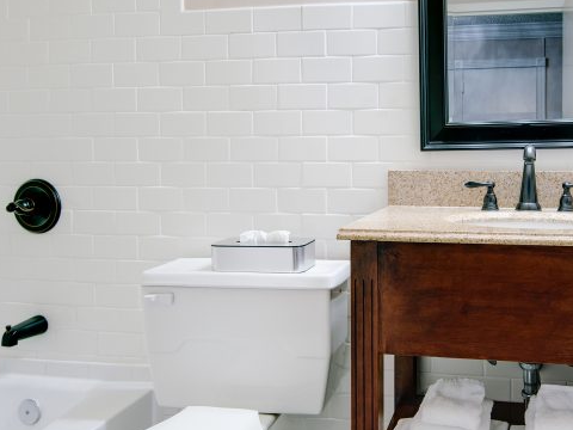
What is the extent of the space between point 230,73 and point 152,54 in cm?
28

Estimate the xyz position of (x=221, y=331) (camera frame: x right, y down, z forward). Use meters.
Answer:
(-0.17, 0.31, 1.76)

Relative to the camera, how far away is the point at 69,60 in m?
2.20

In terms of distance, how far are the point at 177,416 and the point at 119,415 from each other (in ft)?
1.05

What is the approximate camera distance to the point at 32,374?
2289 mm

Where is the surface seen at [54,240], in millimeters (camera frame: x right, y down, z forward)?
(-785, 86, 2251)

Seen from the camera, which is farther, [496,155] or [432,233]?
[496,155]

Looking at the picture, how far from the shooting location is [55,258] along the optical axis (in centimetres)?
226

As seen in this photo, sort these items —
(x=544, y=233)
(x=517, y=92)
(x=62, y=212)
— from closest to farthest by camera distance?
(x=544, y=233) → (x=517, y=92) → (x=62, y=212)

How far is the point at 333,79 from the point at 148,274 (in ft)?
2.62

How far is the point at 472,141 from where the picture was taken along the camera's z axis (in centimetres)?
185

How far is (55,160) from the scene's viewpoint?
7.33 feet

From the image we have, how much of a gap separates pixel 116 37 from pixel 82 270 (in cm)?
78

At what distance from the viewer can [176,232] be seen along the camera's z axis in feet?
6.98

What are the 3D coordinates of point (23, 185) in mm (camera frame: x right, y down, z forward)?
(-887, -101, 2248)

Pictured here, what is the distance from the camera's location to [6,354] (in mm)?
2326

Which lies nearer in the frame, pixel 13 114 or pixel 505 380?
pixel 505 380

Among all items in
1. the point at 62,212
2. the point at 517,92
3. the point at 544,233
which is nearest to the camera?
the point at 544,233

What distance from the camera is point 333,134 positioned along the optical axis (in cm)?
198

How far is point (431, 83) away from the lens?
187 cm

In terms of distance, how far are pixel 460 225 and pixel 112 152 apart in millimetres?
1258

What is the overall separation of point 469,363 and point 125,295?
3.73 ft

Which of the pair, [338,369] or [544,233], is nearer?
[544,233]
